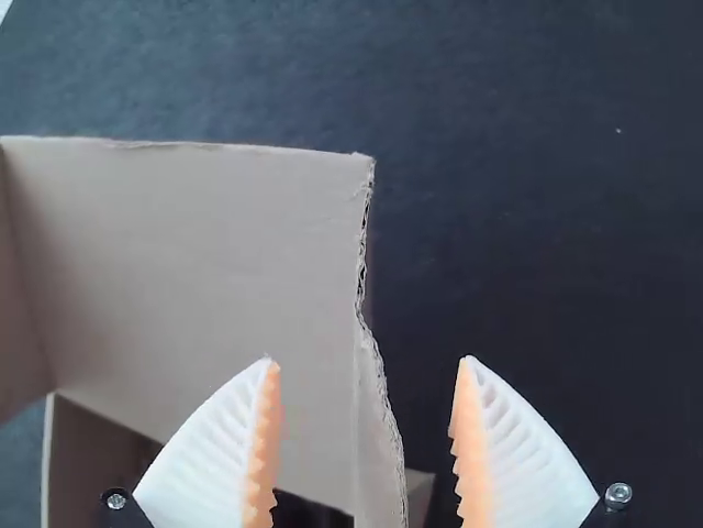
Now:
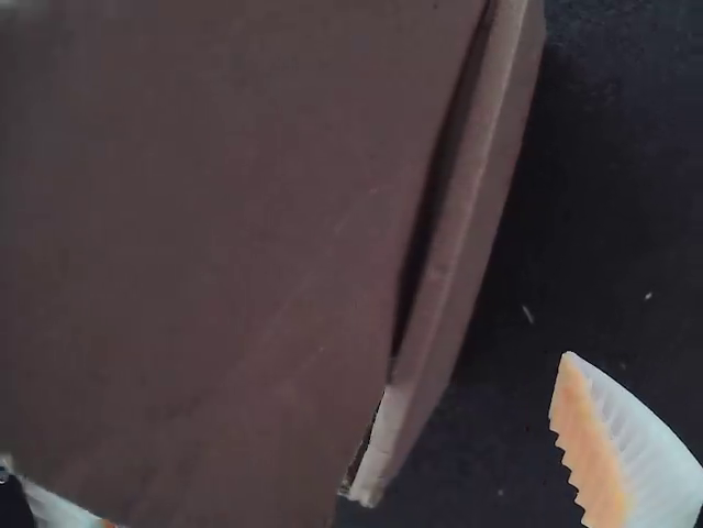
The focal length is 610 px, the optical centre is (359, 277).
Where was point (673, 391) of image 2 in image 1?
out of view
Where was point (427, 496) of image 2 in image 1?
out of view
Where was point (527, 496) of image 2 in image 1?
out of view
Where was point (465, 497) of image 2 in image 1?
out of view
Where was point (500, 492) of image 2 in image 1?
out of view
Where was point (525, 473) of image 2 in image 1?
out of view
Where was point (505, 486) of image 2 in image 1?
out of view
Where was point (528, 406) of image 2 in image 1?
out of view
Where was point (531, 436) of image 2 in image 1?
out of view
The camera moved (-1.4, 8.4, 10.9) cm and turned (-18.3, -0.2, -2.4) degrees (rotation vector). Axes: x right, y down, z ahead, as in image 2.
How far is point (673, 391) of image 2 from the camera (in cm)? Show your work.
Match in image 1: out of view, so can't triangulate
Estimated depth ≈ 18.5 cm
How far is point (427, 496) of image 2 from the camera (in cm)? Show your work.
Match in image 1: out of view, so can't triangulate
Estimated depth ≈ 22.0 cm
